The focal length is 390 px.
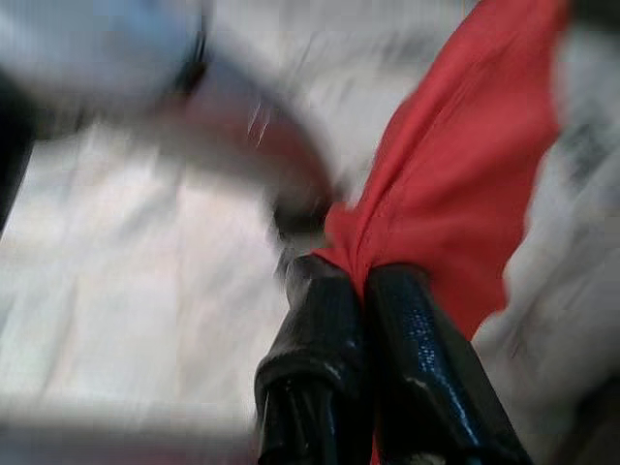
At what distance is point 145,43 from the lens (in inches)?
8.11

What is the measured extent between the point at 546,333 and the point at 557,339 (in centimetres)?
1.5

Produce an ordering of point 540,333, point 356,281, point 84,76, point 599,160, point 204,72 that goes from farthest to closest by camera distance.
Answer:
point 599,160
point 540,333
point 204,72
point 84,76
point 356,281

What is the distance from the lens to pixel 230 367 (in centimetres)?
77.7

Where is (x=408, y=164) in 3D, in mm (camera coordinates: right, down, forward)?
(24, -15, 93)

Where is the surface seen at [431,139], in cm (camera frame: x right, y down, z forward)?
(3.0, -2.2, 9.5)

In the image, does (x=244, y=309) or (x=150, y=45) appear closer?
(x=150, y=45)

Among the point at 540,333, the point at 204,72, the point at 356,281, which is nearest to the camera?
the point at 356,281

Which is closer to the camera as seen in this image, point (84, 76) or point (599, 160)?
point (84, 76)

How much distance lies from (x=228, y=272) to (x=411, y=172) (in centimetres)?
78.6

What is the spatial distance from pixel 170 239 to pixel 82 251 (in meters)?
0.241

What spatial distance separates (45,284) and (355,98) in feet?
2.856

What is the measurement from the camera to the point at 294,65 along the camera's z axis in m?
1.009

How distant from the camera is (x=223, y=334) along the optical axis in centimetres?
80.2

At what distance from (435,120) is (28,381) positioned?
1076 millimetres

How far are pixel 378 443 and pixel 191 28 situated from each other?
22.8 centimetres

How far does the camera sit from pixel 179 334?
823 mm

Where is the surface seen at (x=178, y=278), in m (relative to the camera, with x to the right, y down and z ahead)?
(-0.288, 0.111, 0.867)

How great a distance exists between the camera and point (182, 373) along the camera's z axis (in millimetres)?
796

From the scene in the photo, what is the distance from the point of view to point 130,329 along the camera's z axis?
85.4 centimetres

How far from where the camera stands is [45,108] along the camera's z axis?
20.6cm

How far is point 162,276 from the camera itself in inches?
34.59

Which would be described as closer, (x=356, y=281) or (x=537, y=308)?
(x=356, y=281)
